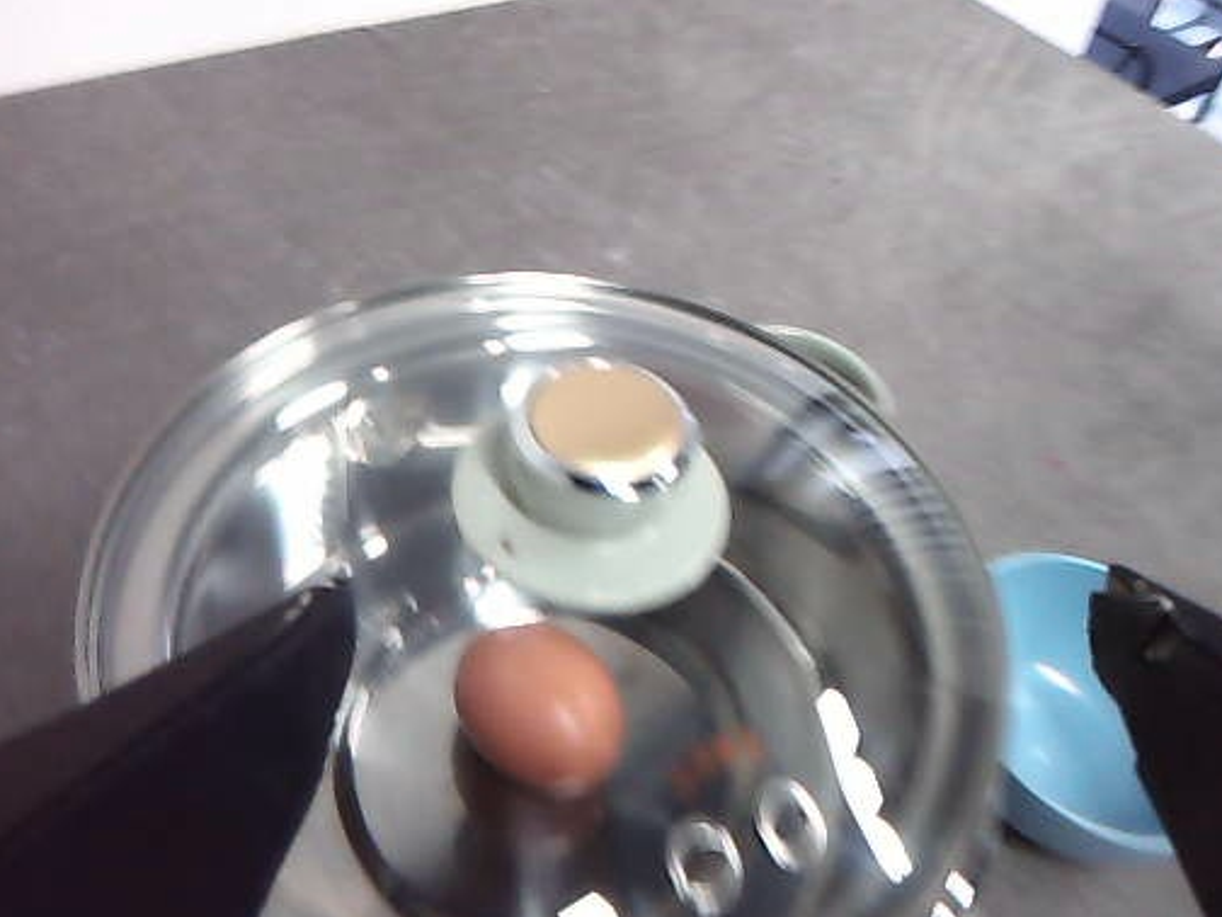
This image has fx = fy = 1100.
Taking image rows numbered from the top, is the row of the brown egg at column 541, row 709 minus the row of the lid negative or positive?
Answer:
positive
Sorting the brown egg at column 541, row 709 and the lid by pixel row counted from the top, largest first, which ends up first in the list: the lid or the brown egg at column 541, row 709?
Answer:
the brown egg
